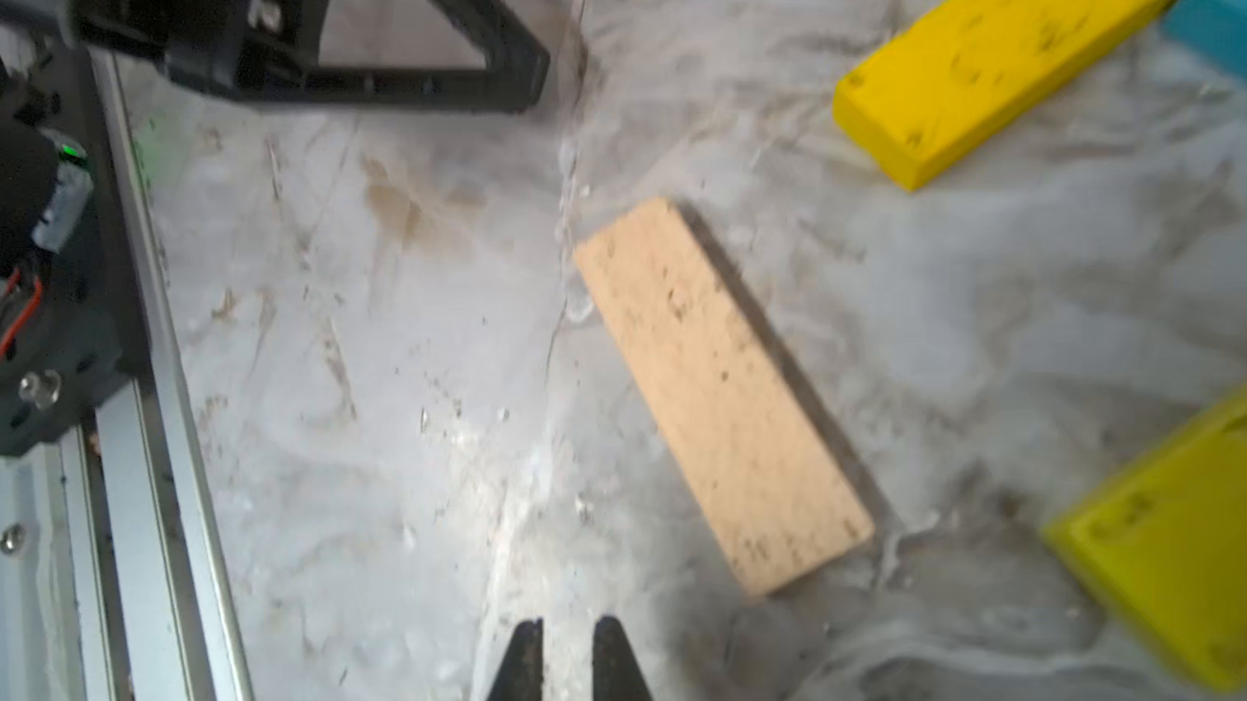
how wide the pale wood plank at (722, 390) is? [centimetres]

2.9cm

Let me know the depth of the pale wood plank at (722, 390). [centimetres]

12.7cm

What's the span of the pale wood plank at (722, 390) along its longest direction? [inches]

3.5in

